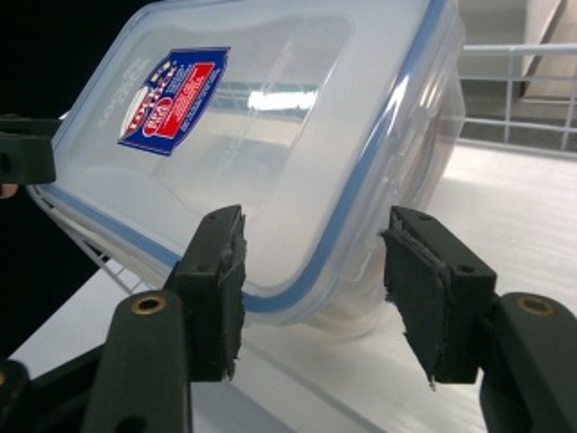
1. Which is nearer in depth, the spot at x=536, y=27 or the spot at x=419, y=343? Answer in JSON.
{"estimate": "spot at x=419, y=343"}
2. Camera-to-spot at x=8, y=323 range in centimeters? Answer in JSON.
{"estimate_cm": 93.5}
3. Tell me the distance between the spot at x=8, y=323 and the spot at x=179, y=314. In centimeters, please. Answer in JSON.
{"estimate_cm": 112.5}
